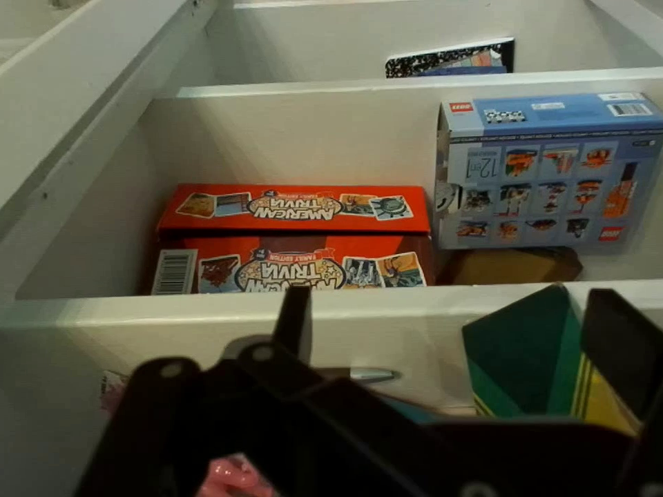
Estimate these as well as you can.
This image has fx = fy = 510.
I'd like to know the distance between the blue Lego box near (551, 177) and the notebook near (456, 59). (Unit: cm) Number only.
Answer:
33.4
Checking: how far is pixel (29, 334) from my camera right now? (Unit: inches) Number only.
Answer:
10.9
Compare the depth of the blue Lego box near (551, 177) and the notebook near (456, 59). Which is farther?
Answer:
notebook
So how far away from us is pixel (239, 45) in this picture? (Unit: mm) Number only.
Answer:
732
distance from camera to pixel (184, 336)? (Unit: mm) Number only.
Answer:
273
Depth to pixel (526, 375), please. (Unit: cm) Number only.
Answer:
22.0
